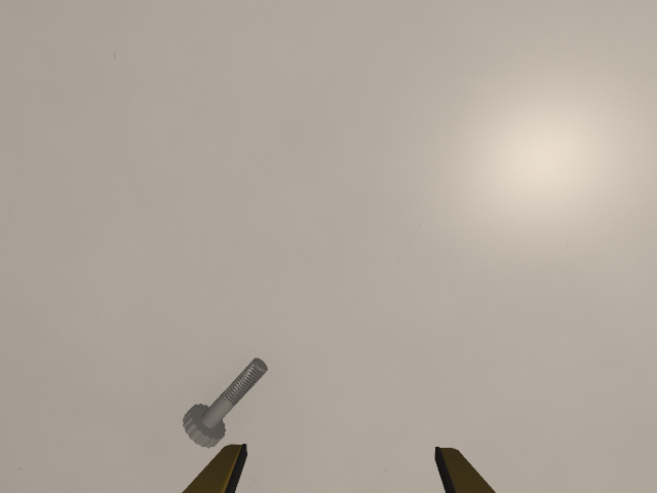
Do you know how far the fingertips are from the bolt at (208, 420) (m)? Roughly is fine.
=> 0.04 metres
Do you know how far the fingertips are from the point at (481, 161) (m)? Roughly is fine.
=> 0.10 metres
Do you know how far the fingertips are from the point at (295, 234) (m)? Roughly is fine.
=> 0.07 metres
